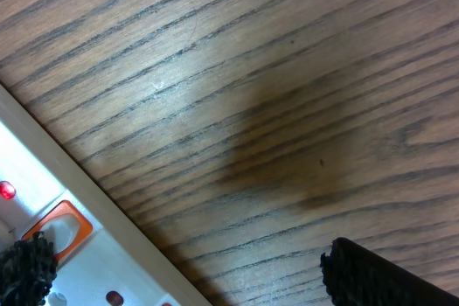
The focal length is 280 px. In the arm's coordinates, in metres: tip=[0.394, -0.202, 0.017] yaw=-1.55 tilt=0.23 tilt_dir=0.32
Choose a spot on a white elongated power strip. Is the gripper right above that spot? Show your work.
White elongated power strip: pixel (0, 178)
Where the gripper would land: (197, 218)
Error right in the picture ≈ -0.067 m
Error up in the picture ≈ 0.023 m
Picture right, in the arm's axes = (cos(yaw), sin(yaw)) = (cos(-1.55), sin(-1.55)) = (0.021, -1.000)
Picture up, in the arm's axes = (-sin(yaw), cos(yaw)) = (1.000, 0.021)
Move = error right × picture right + error up × picture up = -0.067 × (0.021, -1.000) + 0.023 × (1.000, 0.021) = (0.022, 0.067) m
New position = tip + move = (0.394, -0.202) + (0.022, 0.067) = (0.416, -0.135) m
Length of the move = √(0.022² + 0.067²) = 0.071 m
Lined up (within 0.02 m)? 0.071 ≥ 0.02, so no
